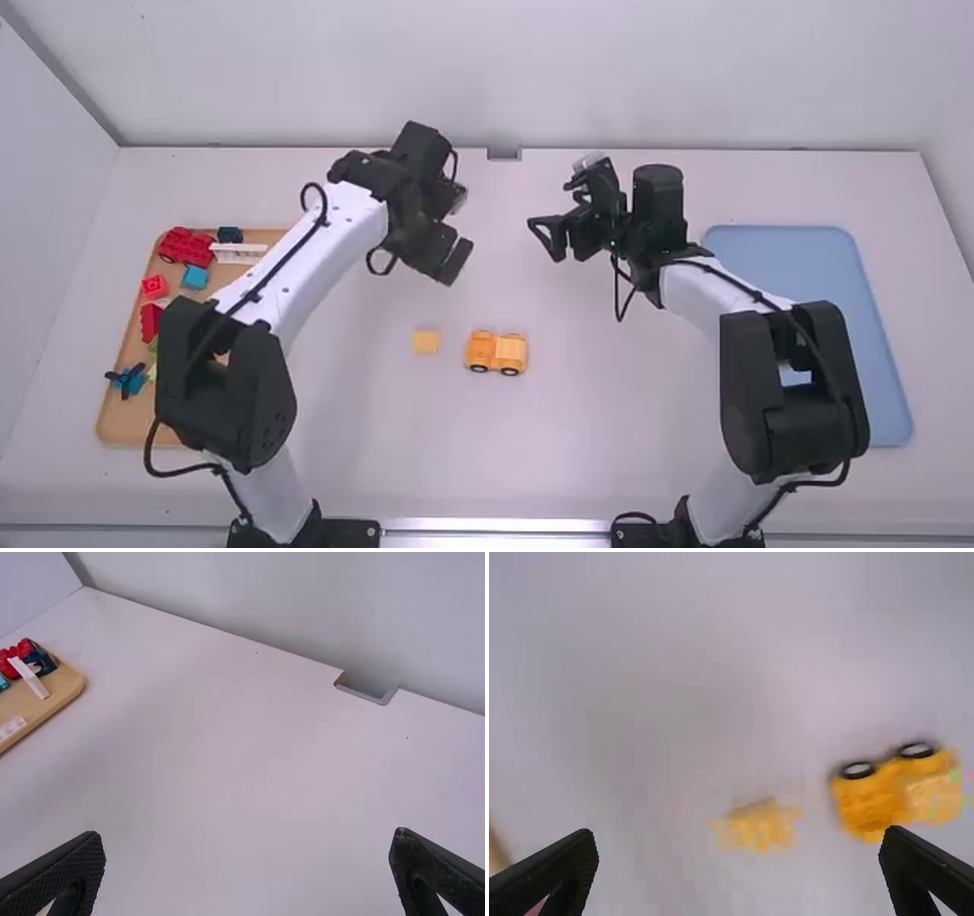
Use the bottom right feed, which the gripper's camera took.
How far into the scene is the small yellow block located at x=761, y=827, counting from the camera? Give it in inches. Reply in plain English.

In camera coordinates, the small yellow block located at x=761, y=827 has a depth of 9.4 inches.

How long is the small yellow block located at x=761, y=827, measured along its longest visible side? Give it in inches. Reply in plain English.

The real-world length of the small yellow block located at x=761, y=827 comes to approximately 3.0 inches.

